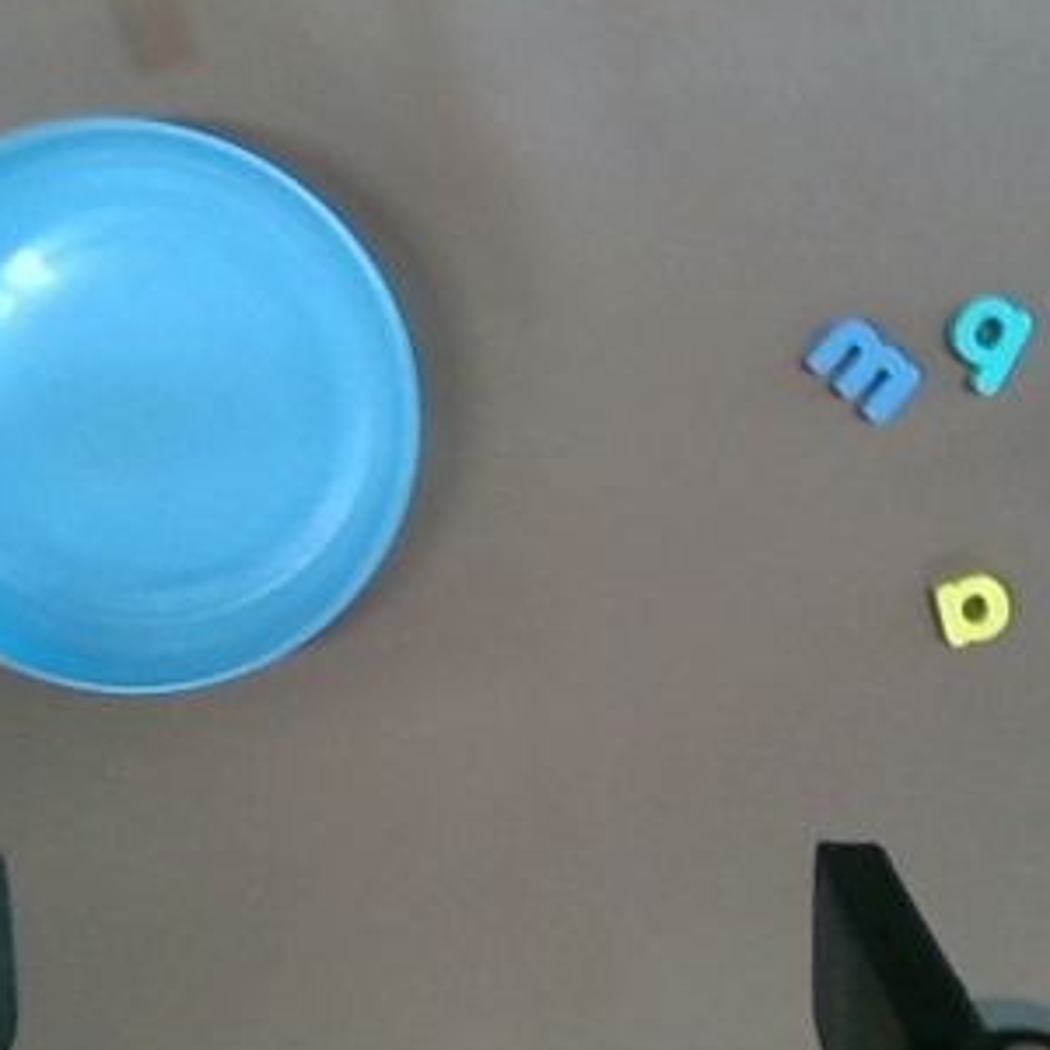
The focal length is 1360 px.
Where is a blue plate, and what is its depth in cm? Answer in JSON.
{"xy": [124, 407], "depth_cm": 47.8}
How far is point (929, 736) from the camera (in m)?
0.512
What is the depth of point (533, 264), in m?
0.478
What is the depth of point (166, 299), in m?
0.472
